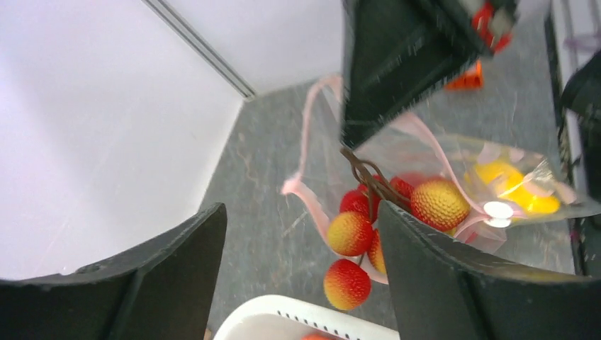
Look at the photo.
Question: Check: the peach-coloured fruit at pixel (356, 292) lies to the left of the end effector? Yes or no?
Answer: No.

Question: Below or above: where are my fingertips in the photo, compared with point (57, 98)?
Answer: Below.

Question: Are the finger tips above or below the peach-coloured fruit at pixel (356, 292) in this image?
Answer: Above.

